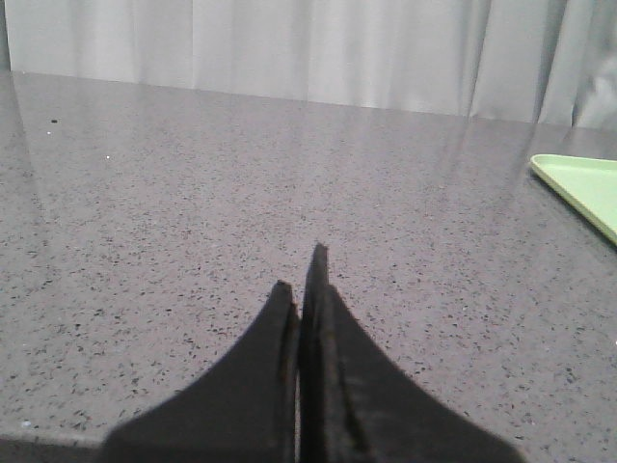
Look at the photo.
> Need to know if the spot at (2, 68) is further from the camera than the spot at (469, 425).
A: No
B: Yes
B
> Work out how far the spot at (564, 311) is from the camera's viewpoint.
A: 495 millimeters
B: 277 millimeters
B
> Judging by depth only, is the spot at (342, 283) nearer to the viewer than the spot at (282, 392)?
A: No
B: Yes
A
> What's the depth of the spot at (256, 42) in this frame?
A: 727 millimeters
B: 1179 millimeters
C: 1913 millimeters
A
